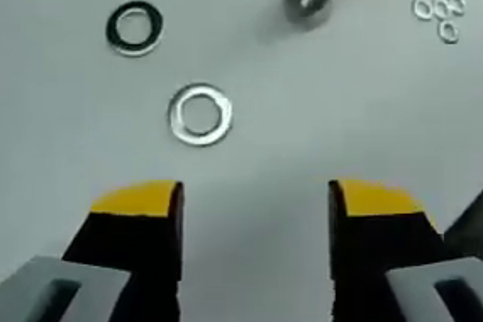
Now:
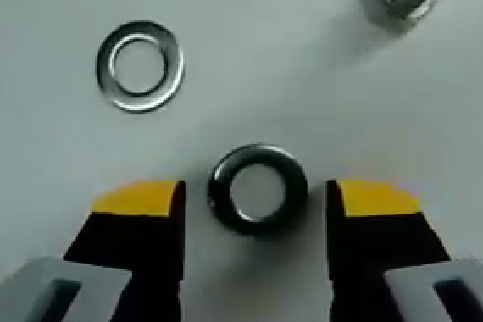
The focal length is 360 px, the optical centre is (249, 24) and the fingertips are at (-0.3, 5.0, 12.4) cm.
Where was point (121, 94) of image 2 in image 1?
[121, 44]
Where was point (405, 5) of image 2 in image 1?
[309, 9]
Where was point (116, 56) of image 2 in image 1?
[120, 21]
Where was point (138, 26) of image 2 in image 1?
[138, 4]
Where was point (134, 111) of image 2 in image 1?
[128, 55]
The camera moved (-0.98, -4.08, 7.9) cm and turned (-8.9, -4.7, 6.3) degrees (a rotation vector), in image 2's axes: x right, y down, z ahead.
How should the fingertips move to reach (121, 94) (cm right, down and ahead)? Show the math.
Same point in image 1: (121, 44)
Lens distortion: small
Without the rotation = (121, 44) rotated by (8.9, 4.7, -6.3) degrees = (153, 0)
Parallax in y = 0 - 94 = -94 px
Pixels from centre = 0 - 24 = -24 px
Depth = (focal length · move down - pixels from centre · move ahead) / parallax = (360 · (-4.08) - (-24) · 7.9) / (-94) = (-1468.8 - (-189.6)) / (-94) = -1279.2 / (-94) = 13.6 cm
Right of the camera ≈ -5.2 cm
Down from the camera ≈ 2.8 cm
From the fingertips = (right, down, depth) - fingertips = (-5.2, 2.8, 13.6) - (-0.3, 5.0, 12.4) = (-4.9, -2.2, 1.2) cm
Between the fingers? no
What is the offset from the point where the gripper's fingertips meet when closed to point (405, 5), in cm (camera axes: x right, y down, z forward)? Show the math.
Same point in image 1: (309, 9)
Lens distortion: too large to triangulate
Depth by eye ≈ 13.2 cm
Right of the camera ≈ 6.1 cm
Down from the camera ≈ -0.7 cm
From the fingertips = (right, down, depth) - fingertips = (6.1, -0.7, 13.2) - (-0.3, 5.0, 12.4) = (6.4, -5.7, 0.8) cm
Between the fingers? no
